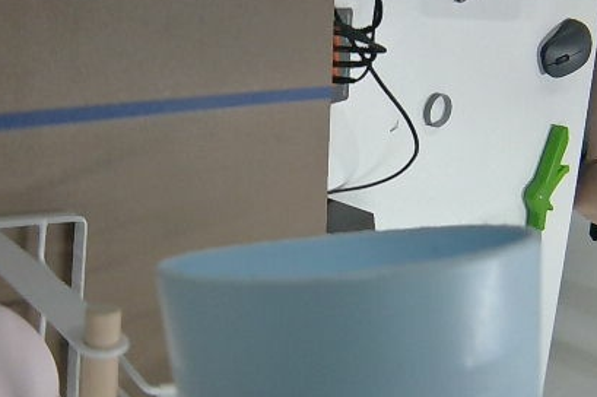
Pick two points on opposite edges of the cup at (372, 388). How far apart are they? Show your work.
Actual size ~ 5.5 cm
Edge pixels: (178, 388), (537, 388)
Apparent size = 537 - 178 = 359 px
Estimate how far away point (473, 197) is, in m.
0.94
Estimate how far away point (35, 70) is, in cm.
38.8
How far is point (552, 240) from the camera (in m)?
1.12
